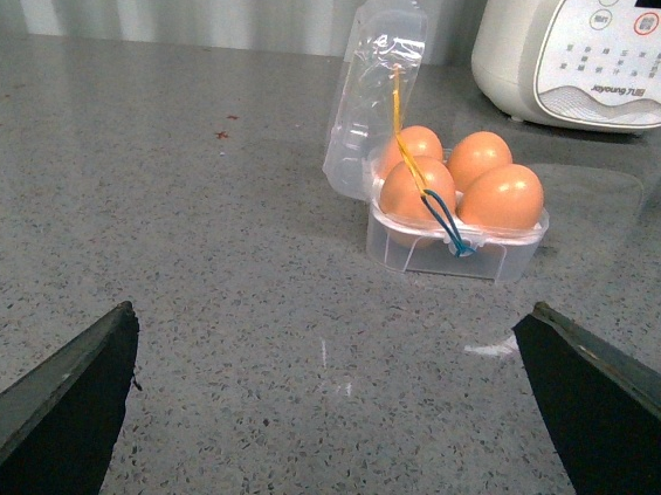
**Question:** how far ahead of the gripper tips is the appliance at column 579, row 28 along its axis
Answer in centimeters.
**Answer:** 36.1 cm

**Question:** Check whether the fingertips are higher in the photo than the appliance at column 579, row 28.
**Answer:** nope

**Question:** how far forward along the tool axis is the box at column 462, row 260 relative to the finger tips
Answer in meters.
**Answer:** 0.137 m

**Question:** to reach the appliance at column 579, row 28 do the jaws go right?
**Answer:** yep

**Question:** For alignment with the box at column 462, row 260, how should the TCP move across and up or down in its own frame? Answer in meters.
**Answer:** 0.090 m right, then 0.080 m down

